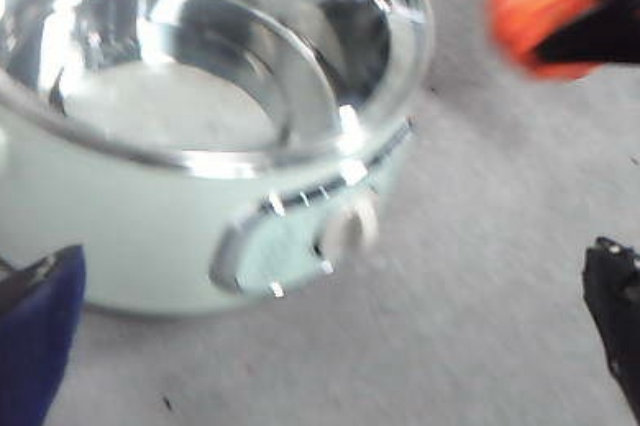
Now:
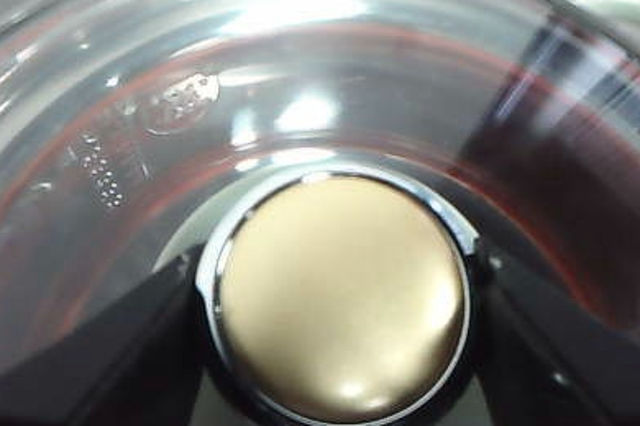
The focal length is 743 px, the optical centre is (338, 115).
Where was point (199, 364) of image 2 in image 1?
on the gripper
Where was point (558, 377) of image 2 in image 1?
on the gripper
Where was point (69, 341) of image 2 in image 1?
on the gripper
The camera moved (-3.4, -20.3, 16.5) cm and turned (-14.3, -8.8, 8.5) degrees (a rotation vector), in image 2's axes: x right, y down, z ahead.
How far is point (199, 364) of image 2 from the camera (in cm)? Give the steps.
Match in image 1: it moves with the camera, so can't triangulate
Depth by eye ≈ 11.4 cm
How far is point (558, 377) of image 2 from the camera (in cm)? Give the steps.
Match in image 1: it moves with the camera, so can't triangulate
Depth by eye ≈ 8.6 cm
